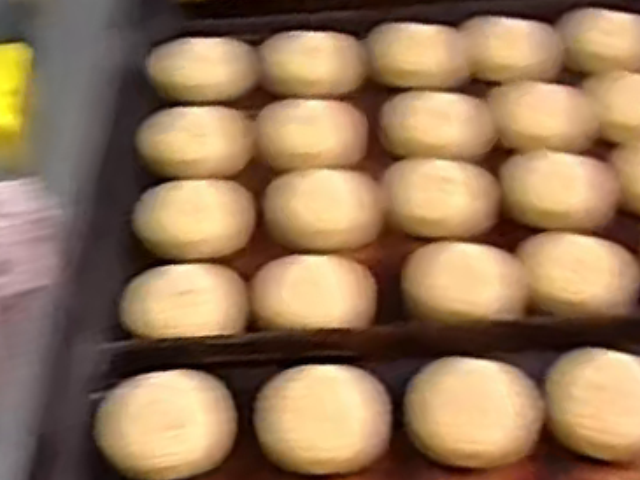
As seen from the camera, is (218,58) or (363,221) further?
(218,58)

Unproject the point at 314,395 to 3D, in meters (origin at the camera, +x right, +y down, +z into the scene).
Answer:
(-0.003, 0.099, 0.668)

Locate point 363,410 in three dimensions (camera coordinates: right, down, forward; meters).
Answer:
(0.028, 0.109, 0.667)

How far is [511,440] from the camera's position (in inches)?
25.81

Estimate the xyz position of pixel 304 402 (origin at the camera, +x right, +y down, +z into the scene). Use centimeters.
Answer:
(-1.0, 10.3, 66.7)

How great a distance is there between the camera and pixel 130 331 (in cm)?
75.3

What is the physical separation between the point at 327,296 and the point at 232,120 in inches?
8.10

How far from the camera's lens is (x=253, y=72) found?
3.135 feet

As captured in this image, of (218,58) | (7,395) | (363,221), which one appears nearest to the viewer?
(7,395)

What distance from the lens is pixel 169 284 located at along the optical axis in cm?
77.1

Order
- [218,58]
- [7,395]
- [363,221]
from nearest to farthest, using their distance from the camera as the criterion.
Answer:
[7,395] → [363,221] → [218,58]

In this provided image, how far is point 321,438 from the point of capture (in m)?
0.66

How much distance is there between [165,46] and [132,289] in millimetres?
297

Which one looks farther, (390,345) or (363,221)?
(363,221)

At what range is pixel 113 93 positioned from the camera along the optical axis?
919 mm

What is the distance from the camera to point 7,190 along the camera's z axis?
78.4 centimetres

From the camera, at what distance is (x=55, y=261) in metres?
0.76

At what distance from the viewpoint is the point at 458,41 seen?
95.4cm

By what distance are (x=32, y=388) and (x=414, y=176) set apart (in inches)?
13.05

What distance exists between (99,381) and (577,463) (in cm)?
31.8

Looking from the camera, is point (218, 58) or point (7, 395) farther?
point (218, 58)

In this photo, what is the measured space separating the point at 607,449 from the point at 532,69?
0.41m

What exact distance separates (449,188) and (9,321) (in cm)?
34.1
